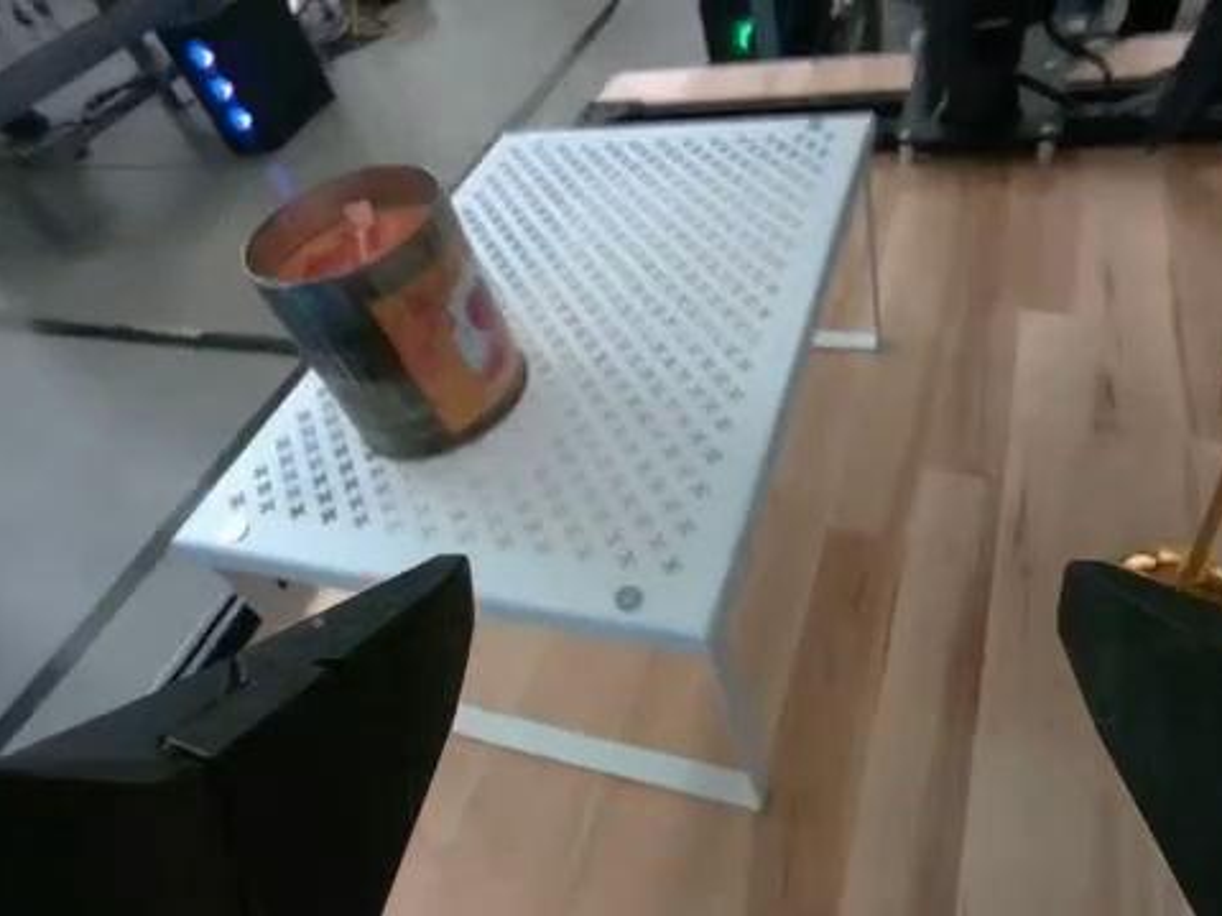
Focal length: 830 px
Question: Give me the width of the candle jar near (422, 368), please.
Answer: The true width of the candle jar near (422, 368) is 7.2 cm.

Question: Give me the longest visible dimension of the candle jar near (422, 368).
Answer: The length of the candle jar near (422, 368) is about 11.3 cm.

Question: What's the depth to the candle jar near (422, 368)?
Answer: The range from the camera to the candle jar near (422, 368) is 30.1 cm.

